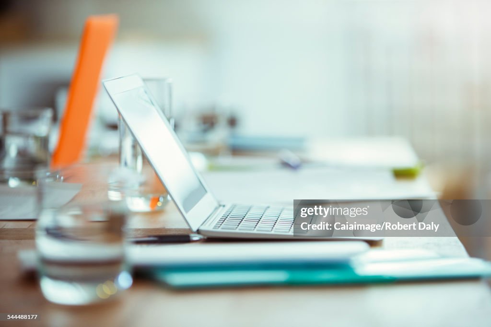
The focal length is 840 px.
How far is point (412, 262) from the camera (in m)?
0.806
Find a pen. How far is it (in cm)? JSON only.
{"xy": [166, 239], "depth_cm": 87.5}
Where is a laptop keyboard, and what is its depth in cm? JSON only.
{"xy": [256, 219], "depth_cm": 92.8}
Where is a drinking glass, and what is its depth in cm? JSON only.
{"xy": [136, 163], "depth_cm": 106.2}
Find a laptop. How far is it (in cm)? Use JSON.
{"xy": [189, 179], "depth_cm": 95.8}
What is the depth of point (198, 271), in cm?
78.1
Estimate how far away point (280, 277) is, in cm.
77.4
